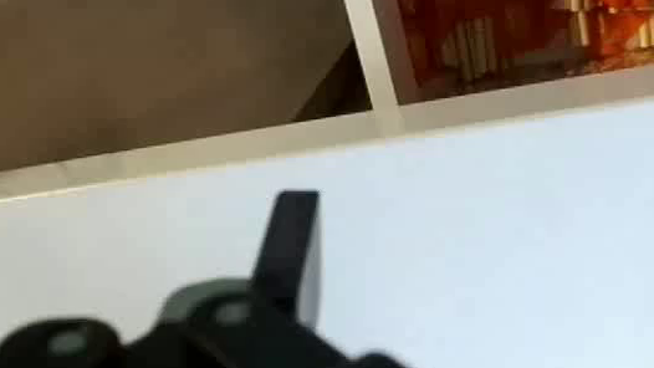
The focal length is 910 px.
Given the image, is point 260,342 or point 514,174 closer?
point 260,342

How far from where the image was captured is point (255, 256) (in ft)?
1.396

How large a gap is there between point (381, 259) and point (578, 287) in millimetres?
87

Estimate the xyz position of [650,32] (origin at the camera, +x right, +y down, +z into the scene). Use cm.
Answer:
(17.4, -8.1, 47.4)

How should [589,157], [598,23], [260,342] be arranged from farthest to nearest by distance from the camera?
[598,23] → [589,157] → [260,342]

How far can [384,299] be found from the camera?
419mm

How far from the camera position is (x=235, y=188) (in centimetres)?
41.2

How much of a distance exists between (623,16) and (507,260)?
0.551 ft

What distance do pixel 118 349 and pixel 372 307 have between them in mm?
316

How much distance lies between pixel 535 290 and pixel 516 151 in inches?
2.63

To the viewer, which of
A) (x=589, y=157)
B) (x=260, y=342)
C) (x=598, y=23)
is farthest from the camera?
(x=598, y=23)

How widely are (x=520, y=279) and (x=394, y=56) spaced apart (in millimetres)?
132

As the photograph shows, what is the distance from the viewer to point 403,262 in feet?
1.338

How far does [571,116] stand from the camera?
0.358m

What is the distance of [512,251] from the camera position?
39.1 centimetres

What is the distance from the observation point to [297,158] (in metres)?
0.400

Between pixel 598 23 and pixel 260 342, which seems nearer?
pixel 260 342

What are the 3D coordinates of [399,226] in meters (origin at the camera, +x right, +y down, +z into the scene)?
(0.032, 0.019, 0.401)

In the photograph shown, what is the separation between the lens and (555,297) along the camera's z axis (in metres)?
0.396

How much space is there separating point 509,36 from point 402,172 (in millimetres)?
153

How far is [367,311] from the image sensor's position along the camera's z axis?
1.390 feet

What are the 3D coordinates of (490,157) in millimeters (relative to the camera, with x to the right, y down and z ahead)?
(68, -11, 375)
